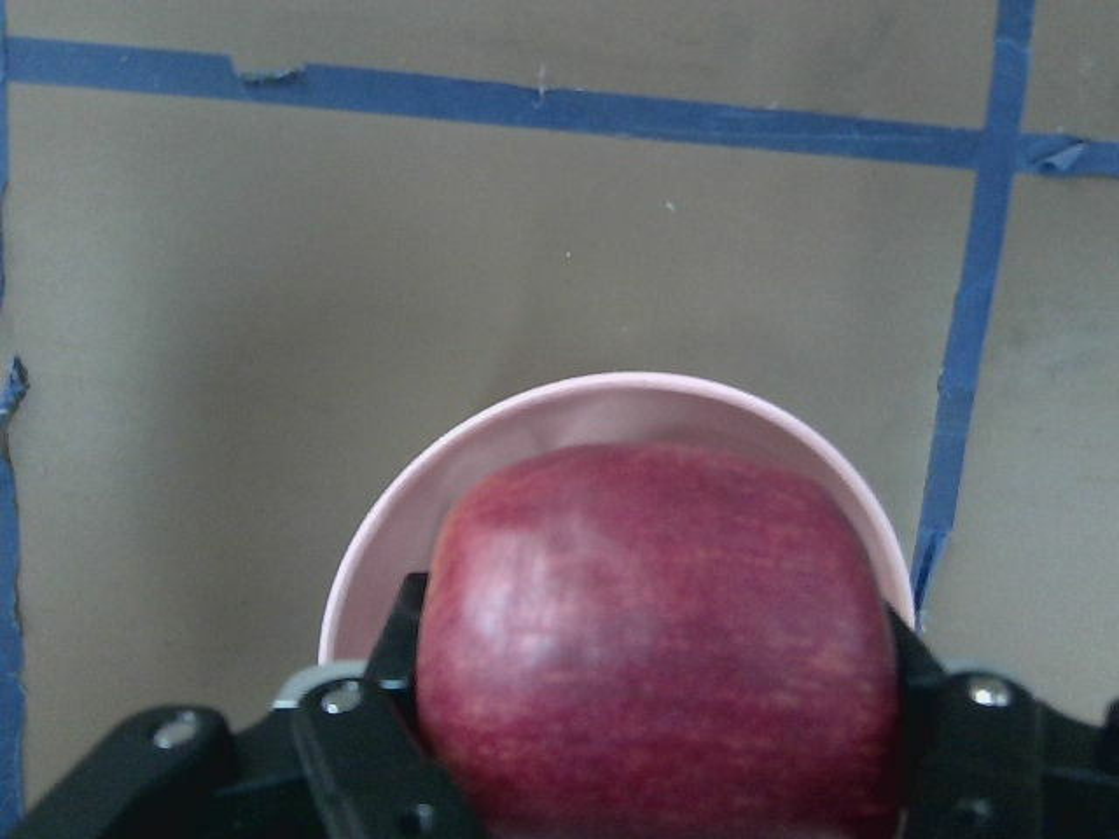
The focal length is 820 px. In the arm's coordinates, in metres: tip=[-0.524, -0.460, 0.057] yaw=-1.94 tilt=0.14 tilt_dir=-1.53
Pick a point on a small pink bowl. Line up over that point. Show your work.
Small pink bowl: pixel (607, 406)
Going straight down, the gripper lands at: (632, 614)
Error right in the picture ≈ -0.001 m
Error up in the picture ≈ 0.037 m
Picture right, in the arm's axes = (cos(yaw), sin(yaw)) = (cos(-1.94), sin(-1.94)) = (-0.361, -0.933)
Picture up, in the arm's axes = (-sin(yaw), cos(yaw)) = (0.933, -0.361)
Move = error right × picture right + error up × picture up = -0.001 × (-0.361, -0.933) + 0.037 × (0.933, -0.361) = (0.035, -0.012) m
New position = tip + move = (-0.524, -0.460) + (0.035, -0.012) = (-0.489, -0.472) m
Distance to move = √(0.035² + (-0.012)²) = 0.037 m
Lined up before the move (within 0.02 m)? 0.037 ≥ 0.02, so no
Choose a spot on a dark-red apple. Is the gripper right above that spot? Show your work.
Dark-red apple: pixel (654, 659)
Going straight down, the gripper lands at: (632, 614)
Error right in the picture ≈ -0.006 m (as if seen from straight overhead; perspective puts the point's pixel right of the landing spot)
Error up in the picture ≈ 0.015 m (as if seen from straight overhead; perspective puts the point's pixel below the landing spot)
Picture right, in the arm's axes = (cos(yaw), sin(yaw)) = (cos(-1.94), sin(-1.94)) = (-0.361, -0.933)
Picture up, in the arm's axes = (-sin(yaw), cos(yaw)) = (0.933, -0.361)
Move = error right × picture right + error up × picture up = -0.006 × (-0.361, -0.933) + 0.015 × (0.933, -0.361) = (0.016, 0.000) m
New position = tip + move = (-0.524, -0.460) + (0.016, 0.000) = (-0.508, -0.460) m
Distance to move = √(0.016² + 0.000²) = 0.016 m
Lined up (within 0.02 m)? 0.016 < 0.02, so yes
